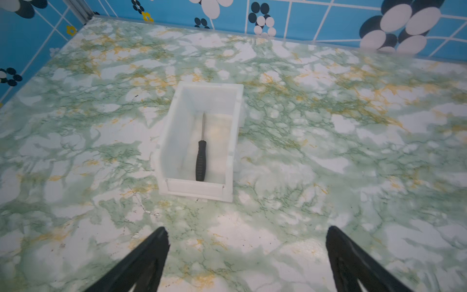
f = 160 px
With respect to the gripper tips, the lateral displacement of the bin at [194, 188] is 73 mm to the left.
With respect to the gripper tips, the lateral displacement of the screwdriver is 74 mm to the left.
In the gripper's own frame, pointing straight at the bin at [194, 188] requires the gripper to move down.
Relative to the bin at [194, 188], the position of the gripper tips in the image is lower.
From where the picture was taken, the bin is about 256 mm away.
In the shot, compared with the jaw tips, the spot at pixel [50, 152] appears higher.
